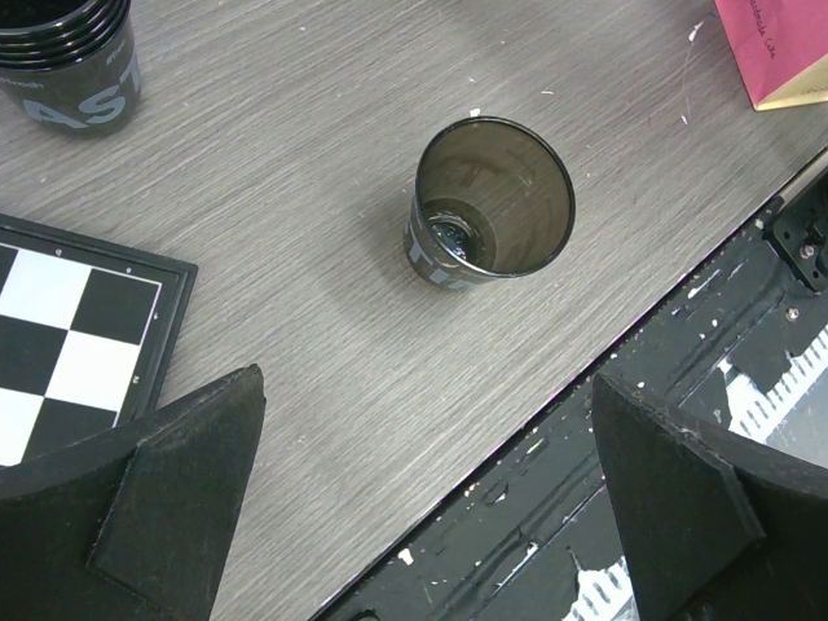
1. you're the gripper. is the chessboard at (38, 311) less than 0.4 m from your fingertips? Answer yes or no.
yes
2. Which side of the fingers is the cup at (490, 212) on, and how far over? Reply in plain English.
Roughly 0.038 m right for the cup at (490, 212).
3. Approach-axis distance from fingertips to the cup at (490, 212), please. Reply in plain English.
Approx. 0.196 m.
